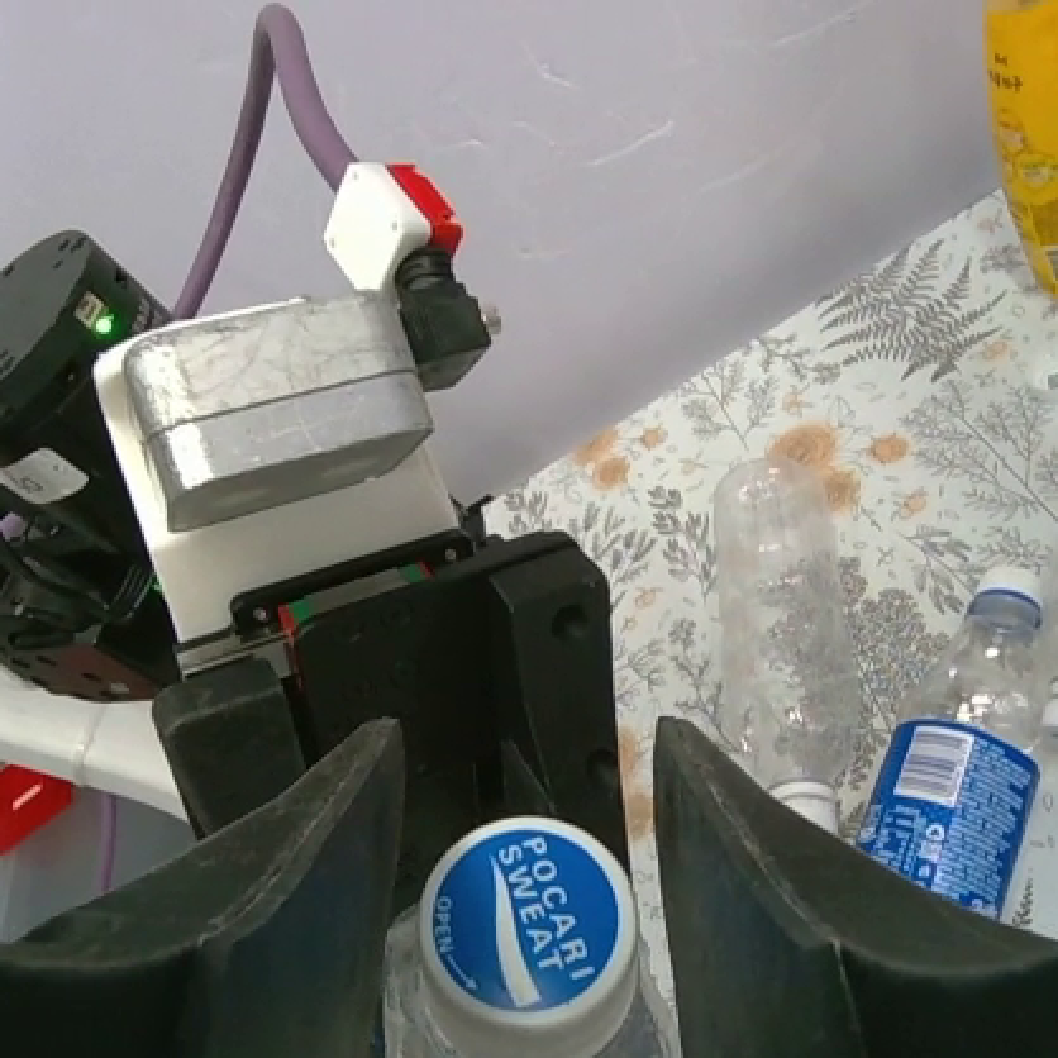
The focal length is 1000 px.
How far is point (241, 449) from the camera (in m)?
0.142
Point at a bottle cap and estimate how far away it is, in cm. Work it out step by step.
Position in the image: (527, 912)
Endpoints: (423, 947), (636, 947)
Size in the image = 636 - 423 = 213 px
True size ≈ 2.7 cm
Depth = focal length × true size / size in the image = 1000 × 2.7 / 213 = 12.7 cm
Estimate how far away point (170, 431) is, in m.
0.140
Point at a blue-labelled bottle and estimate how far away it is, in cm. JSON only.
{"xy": [955, 790], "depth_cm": 40.4}
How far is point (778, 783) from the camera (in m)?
0.458
